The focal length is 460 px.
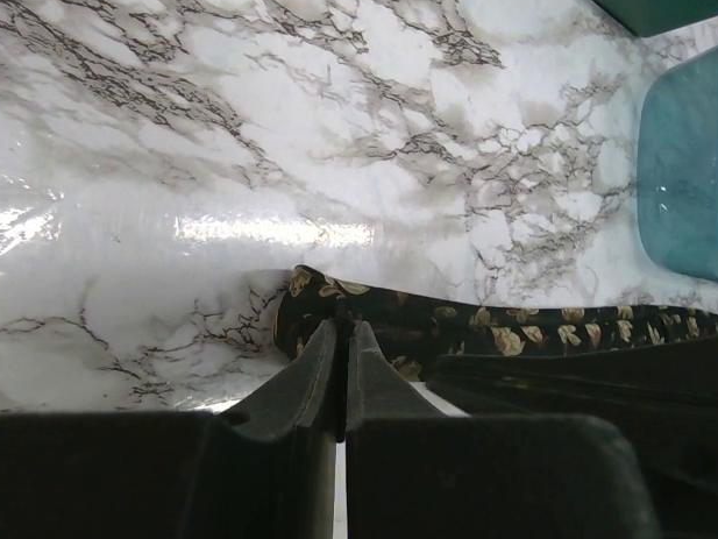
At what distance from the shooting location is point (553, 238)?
353mm

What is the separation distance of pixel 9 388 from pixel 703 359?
0.696 ft

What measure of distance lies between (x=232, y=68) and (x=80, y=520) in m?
0.20

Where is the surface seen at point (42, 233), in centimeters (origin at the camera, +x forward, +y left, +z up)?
(16.0, 11.1, 1.3)

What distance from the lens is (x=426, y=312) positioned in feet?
0.86

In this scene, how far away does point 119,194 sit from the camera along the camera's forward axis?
17.5 cm

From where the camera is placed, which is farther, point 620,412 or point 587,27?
point 587,27

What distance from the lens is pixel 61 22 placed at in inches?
6.46

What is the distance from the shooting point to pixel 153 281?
18.1 centimetres

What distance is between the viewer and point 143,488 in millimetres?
30

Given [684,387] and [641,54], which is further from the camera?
[641,54]

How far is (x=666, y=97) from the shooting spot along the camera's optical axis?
0.42 meters

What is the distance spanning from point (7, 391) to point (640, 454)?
7.68 inches

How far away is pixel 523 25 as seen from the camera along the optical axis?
1.087 ft

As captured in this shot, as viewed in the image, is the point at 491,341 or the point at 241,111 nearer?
the point at 241,111

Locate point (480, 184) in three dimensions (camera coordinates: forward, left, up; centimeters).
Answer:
(30.0, -8.0, 5.6)

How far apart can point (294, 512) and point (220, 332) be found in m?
0.15
